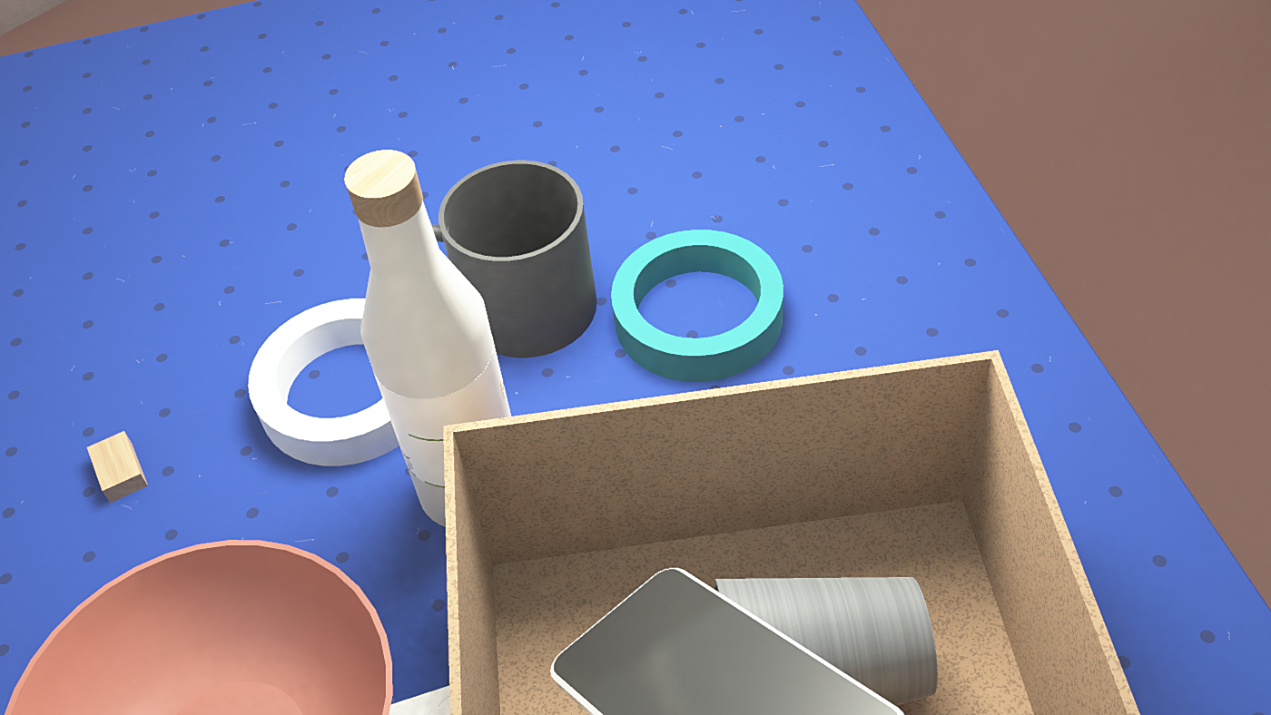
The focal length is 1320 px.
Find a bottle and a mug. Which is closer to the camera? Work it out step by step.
Bottle: at (420, 324), depth ≈ 59.8 cm
Mug: at (517, 223), depth ≈ 81.6 cm
Compare the depths: 59.8 < 81.6
Closer: bottle
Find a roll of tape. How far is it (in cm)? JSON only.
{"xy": [280, 374], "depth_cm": 77.4}
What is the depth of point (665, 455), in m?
0.64
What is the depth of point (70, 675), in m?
0.63
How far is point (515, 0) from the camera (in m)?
1.03
